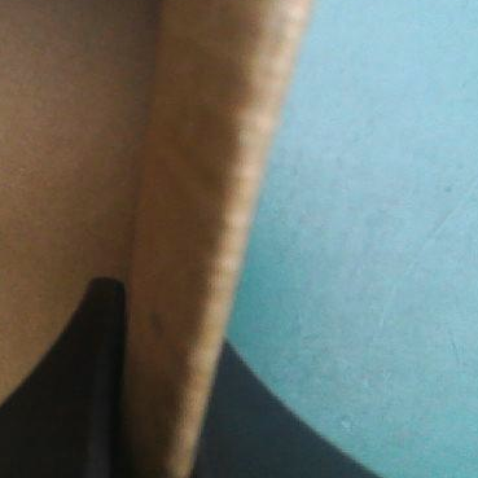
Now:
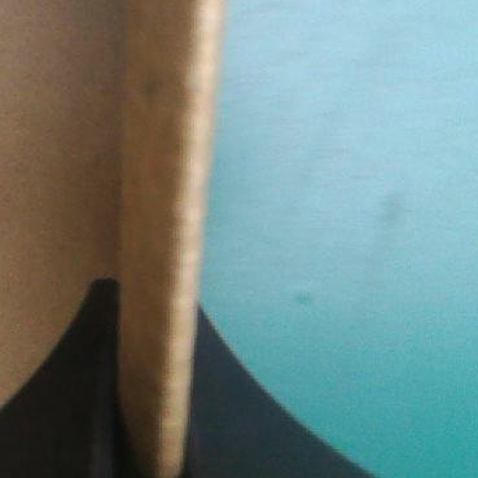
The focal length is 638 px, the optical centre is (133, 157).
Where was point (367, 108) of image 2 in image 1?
out of view
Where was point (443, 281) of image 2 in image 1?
out of view
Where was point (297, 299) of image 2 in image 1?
out of view
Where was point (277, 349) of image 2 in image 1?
out of view
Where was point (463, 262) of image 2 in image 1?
out of view
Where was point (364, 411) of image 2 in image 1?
out of view
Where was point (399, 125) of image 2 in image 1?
out of view
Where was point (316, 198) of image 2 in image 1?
out of view
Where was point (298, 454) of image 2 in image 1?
on the gripper
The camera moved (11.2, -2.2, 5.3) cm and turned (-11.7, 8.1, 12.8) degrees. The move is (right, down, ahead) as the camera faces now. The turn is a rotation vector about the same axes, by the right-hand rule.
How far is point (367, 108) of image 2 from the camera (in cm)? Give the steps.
Match in image 1: out of view, so can't triangulate
Estimated depth ≈ 19.9 cm
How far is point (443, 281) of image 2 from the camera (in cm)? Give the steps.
Match in image 1: out of view, so can't triangulate
Estimated depth ≈ 21.0 cm
